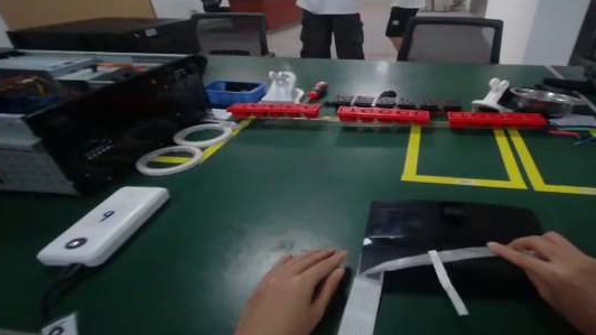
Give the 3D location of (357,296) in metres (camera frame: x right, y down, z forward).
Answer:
(0.062, 0.169, 0.380)

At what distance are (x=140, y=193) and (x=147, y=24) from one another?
1.009m

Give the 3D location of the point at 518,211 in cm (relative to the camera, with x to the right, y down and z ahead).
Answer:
(28.5, 8.0, 43.3)

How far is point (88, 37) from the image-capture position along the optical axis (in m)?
1.227

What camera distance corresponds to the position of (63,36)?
4.053ft

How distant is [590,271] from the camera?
287 millimetres

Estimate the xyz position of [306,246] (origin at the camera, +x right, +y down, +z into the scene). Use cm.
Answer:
(1.5, 12.5, 46.7)

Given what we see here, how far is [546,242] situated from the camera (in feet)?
1.047

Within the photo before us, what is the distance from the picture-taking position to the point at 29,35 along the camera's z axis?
123.4 centimetres

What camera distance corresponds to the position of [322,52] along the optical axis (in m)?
2.911

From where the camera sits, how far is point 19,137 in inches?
21.15

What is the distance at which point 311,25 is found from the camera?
2.627 m

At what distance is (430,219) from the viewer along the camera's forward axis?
1.504 ft
